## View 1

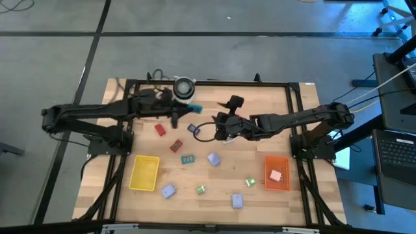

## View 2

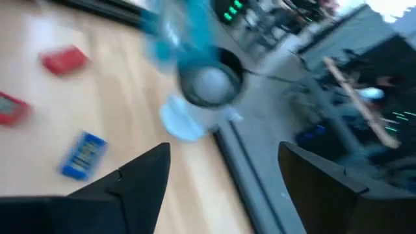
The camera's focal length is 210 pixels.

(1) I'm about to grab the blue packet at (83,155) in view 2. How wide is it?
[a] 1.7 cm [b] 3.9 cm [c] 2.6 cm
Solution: [b]
